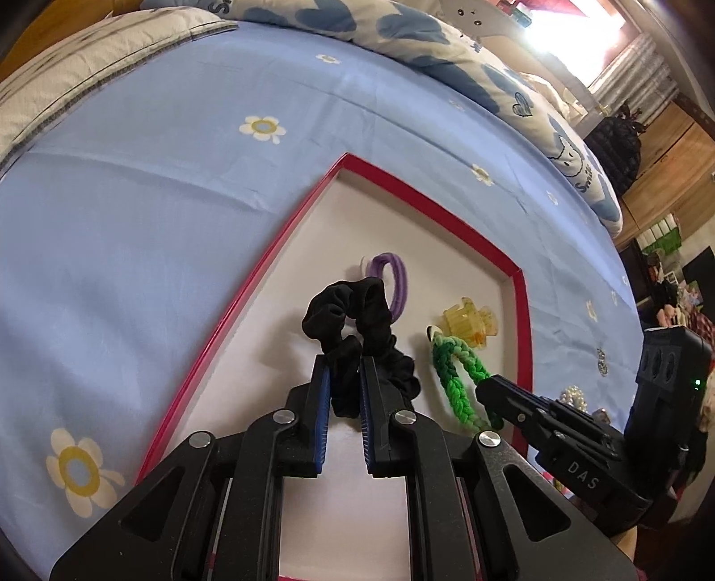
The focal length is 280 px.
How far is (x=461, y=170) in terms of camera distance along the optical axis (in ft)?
1.10

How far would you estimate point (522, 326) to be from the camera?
212 millimetres

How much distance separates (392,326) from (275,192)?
0.13m

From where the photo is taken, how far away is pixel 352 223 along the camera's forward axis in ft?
0.70

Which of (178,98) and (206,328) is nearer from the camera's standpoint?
(206,328)

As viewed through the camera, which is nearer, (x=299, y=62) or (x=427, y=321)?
(x=427, y=321)

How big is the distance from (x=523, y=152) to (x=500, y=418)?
74.1cm

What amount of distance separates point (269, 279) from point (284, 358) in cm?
4.9

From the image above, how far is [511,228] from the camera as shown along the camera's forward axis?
322 mm

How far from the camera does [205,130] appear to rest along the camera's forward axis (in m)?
0.20

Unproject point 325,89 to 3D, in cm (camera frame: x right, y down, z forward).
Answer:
(-2.6, -28.6, 30.6)

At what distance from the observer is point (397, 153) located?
28.7 centimetres

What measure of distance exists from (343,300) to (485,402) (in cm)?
11.8

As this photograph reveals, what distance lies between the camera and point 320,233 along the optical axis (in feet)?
0.64

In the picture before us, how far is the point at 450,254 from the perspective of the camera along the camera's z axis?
9.59 inches

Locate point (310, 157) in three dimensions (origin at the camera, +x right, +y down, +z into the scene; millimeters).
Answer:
(-31, -124, 228)

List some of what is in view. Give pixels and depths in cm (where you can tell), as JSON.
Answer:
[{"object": "black scrunchie", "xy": [357, 317], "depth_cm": 13.5}, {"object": "red-rimmed white tray", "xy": [286, 241]}, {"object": "purple hair tie", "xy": [393, 286]}, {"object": "green braided hair band", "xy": [455, 375]}]

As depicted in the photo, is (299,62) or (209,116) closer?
(209,116)
